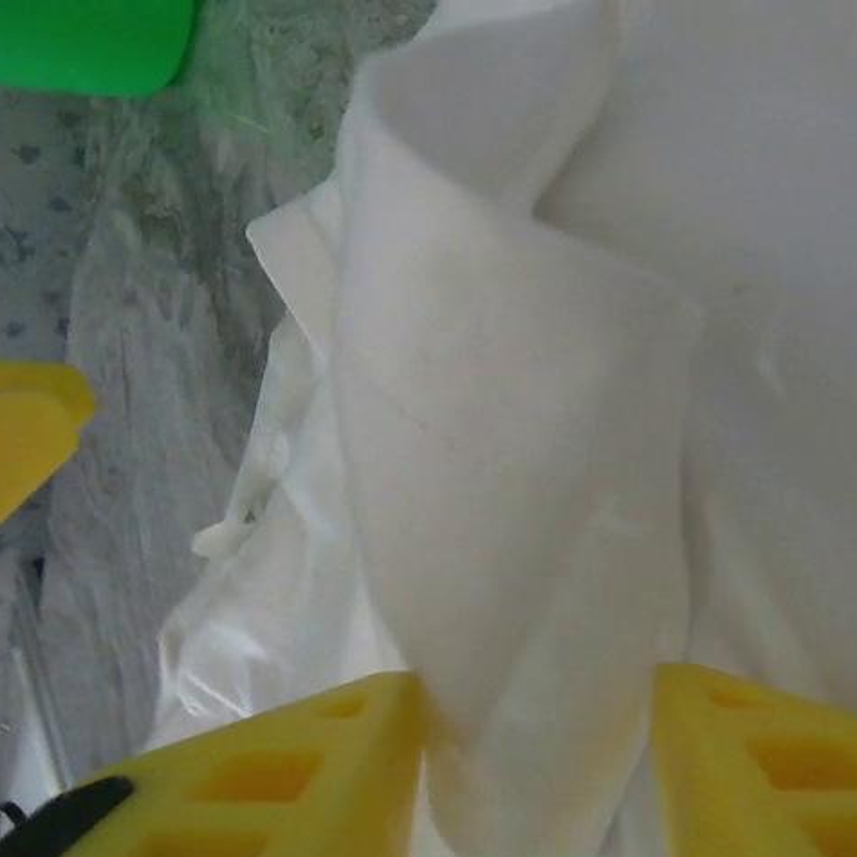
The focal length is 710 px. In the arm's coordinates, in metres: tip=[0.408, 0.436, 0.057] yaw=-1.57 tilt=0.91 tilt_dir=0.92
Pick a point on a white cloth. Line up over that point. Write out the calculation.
White cloth: at (845, 190)
Where the gripper would land: (537, 700)
Gap right in the image ≈ 0.032 m
Gap up in the image ≈ 0.067 m
Image right, in the arm's axes = (cos(yaw), sin(yaw)) = (cos(-1.57), sin(-1.57)) = (0.001, -1.000)
Image up, in the arm's axes = (-sin(yaw), cos(yaw)) = (1.000, 0.001)
Move = gap right × image right + gap up × image up = 0.032 × (0.001, -1.000) + 0.067 × (1.000, 0.001) = (0.067, -0.032) m
New position = tip + move = (0.408, 0.436) + (0.067, -0.032) = (0.475, 0.404) m
Length of the move = √(0.067² + (-0.032)²) = 0.074 m
Lined up to begin with (within 0.02 m)? 0.074 ≥ 0.02, so no
